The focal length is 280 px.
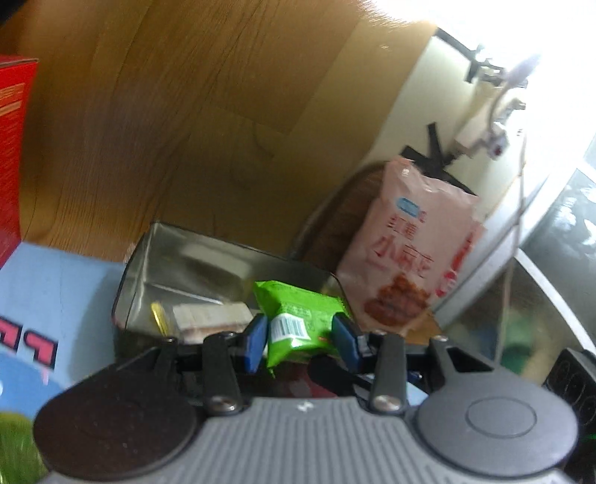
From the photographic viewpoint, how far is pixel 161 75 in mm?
195

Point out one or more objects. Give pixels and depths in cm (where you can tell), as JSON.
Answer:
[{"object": "green snack packet", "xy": [298, 320], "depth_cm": 13.9}, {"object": "pale wrapped bar", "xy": [212, 317]}, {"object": "wood-grain panel", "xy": [205, 112], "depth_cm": 23.5}, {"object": "red box", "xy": [13, 149]}, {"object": "open metal tin", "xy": [179, 261]}]

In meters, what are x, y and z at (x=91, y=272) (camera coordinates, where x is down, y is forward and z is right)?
(0.018, 0.235, -0.232)

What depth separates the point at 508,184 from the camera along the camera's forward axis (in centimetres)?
48.0

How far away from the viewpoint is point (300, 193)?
336 mm

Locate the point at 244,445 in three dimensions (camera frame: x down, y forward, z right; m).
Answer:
(0.040, 0.047, -0.013)

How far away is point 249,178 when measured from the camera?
11.92 inches

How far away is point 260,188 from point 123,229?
177 mm

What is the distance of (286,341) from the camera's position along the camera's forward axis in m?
0.13

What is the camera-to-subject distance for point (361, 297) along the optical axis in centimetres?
38.1

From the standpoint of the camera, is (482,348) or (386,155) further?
(482,348)

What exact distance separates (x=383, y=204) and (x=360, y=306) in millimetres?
149

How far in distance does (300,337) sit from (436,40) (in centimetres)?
38.1

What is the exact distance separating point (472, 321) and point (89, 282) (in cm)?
73.6

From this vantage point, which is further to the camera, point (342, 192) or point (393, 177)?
point (342, 192)

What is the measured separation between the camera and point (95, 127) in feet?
0.66

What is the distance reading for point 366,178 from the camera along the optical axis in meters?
0.36

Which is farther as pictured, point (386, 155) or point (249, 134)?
point (386, 155)
